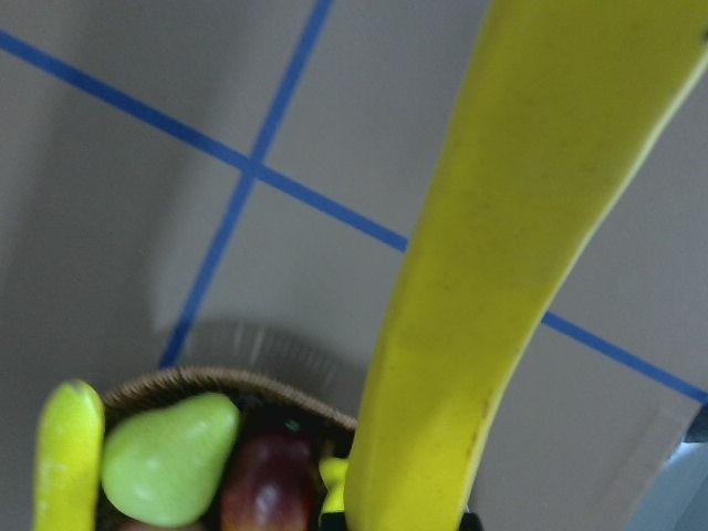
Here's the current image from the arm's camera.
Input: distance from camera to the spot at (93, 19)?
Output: Close to 317 mm.
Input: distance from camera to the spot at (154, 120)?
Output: Close to 333 mm.
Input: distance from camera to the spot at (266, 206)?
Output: Close to 352 mm.
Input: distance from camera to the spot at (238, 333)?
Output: Close to 369 mm.
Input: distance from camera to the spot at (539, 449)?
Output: Close to 414 mm.
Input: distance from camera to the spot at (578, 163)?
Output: Close to 89 mm.
